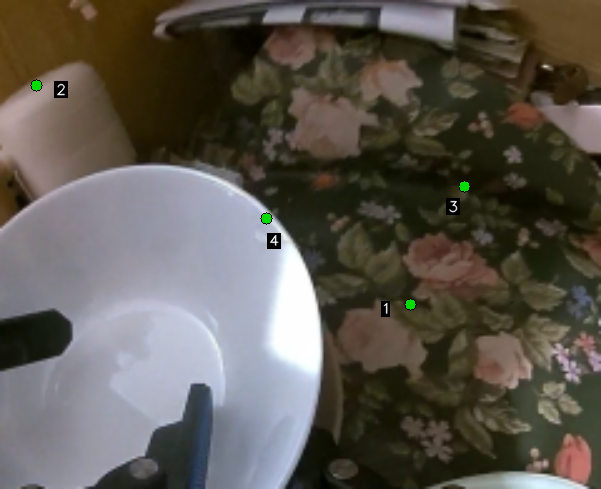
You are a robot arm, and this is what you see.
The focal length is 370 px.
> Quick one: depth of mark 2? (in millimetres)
184 mm.
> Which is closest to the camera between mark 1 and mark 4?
Mark 4.
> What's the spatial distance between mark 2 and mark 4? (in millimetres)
200 mm.
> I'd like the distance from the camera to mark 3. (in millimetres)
246 mm.
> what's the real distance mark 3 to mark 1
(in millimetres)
103 mm.
